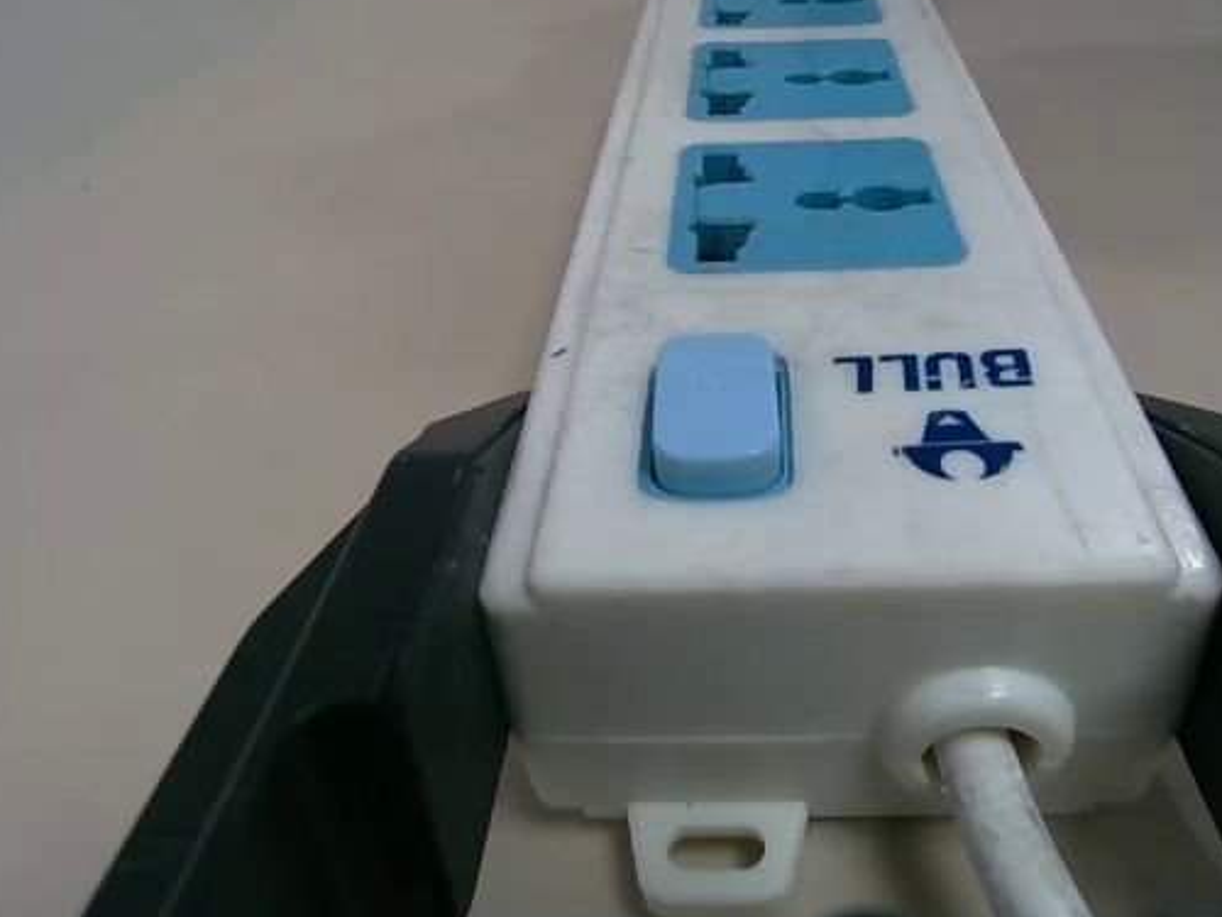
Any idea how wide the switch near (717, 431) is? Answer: 1 centimetre
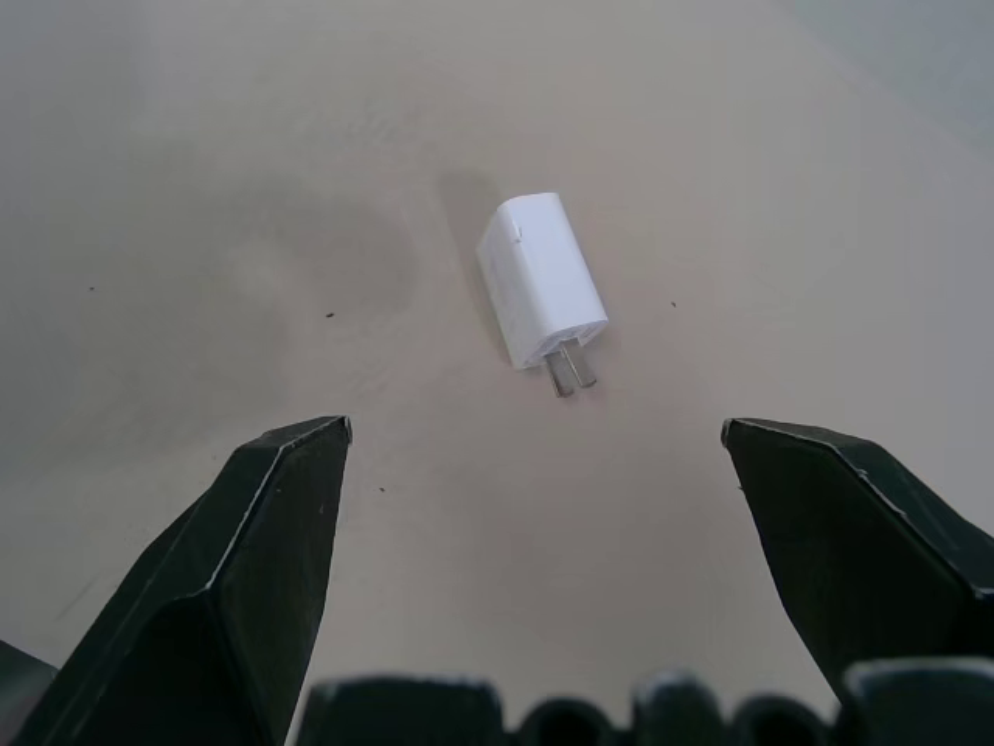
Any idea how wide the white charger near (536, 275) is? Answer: 4 centimetres
